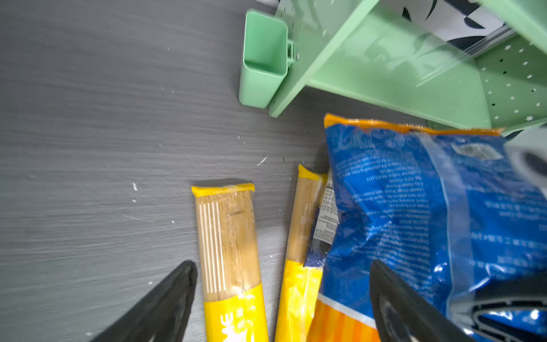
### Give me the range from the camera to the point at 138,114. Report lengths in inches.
11.1 inches

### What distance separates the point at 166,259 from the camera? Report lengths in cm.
25.9 centimeters

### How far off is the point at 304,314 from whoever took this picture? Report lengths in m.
0.286 meters

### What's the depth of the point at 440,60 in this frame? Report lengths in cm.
41.5 centimeters

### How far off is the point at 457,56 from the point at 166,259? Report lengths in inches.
27.8 inches

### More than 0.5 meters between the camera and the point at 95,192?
nope

